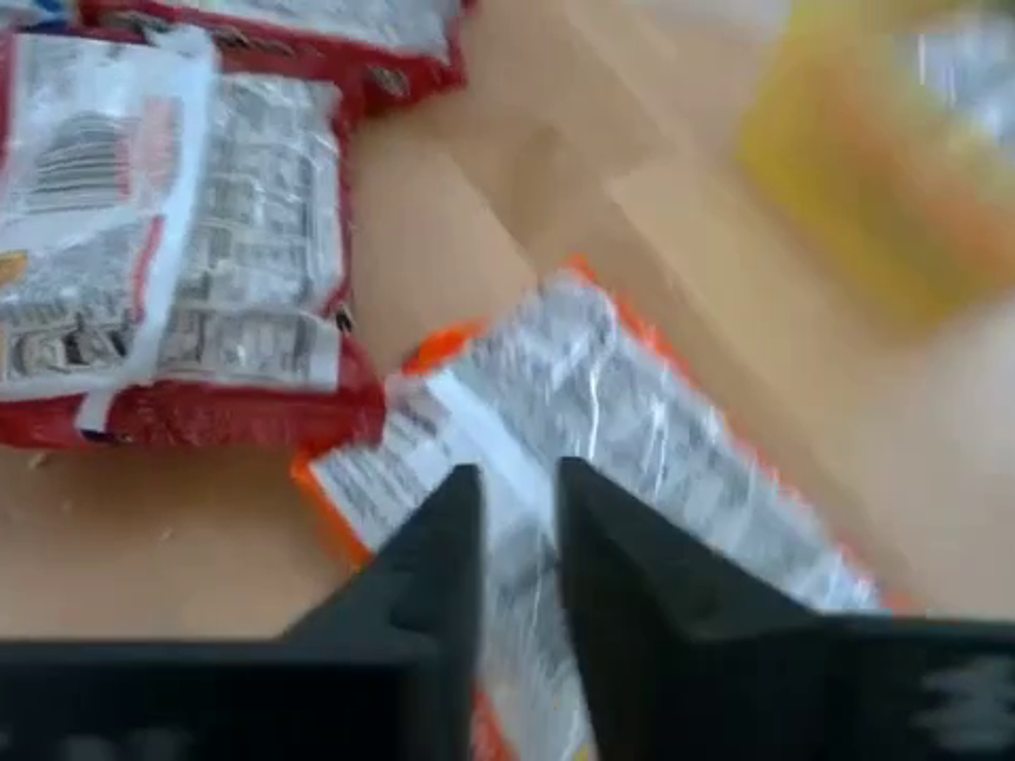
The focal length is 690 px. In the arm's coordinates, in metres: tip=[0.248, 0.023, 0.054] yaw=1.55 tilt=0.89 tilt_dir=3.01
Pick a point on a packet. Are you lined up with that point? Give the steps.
Packet: pixel (383, 39)
Going straight down, the gripper lands at: (454, 605)
Offset right in the picture ≈ -0.030 m
Offset up in the picture ≈ 0.174 m
Picture right, in the arm's axes = (cos(yaw), sin(yaw)) = (cos(1.55), sin(1.55)) = (0.021, 1.000)
Picture up, in the arm's axes = (-sin(yaw), cos(yaw)) = (-1.000, 0.021)
Move = offset right × picture right + offset up × picture up = -0.030 × (0.021, 1.000) + 0.174 × (-1.000, 0.021) = (-0.175, -0.026) m
New position = tip + move = (0.248, 0.023) + (-0.175, -0.026) = (0.073, -0.003) m
Length of the move = √((-0.175)² + (-0.026)²) = 0.177 m
Lined up (within 0.02 m)? 0.177 ≥ 0.02, so no
